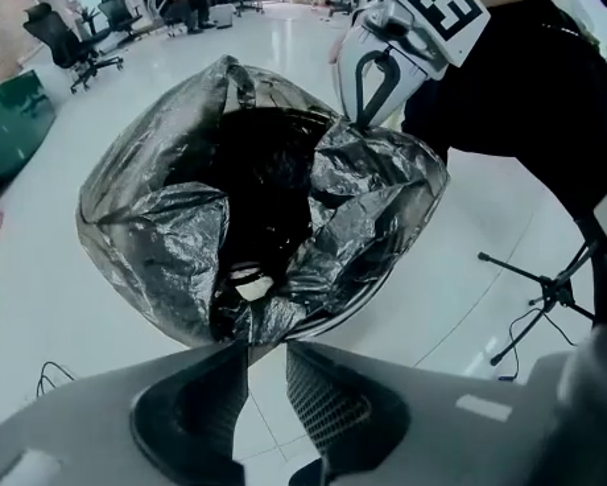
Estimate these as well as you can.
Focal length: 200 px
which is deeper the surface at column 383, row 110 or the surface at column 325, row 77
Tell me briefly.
Looks like the surface at column 325, row 77.
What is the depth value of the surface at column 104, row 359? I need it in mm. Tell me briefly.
290 millimetres.
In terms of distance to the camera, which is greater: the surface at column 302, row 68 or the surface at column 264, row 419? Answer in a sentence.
I think the surface at column 302, row 68.
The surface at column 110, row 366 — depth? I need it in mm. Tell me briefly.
Estimated at 287 millimetres.
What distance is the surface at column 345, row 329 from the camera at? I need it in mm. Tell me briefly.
Around 408 millimetres.
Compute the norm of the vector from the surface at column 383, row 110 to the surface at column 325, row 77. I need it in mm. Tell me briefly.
Best guess: 1016 millimetres.
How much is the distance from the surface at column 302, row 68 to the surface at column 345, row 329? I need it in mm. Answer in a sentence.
It's about 1302 millimetres.
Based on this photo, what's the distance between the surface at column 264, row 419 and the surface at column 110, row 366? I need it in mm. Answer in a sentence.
That's roughly 384 millimetres.
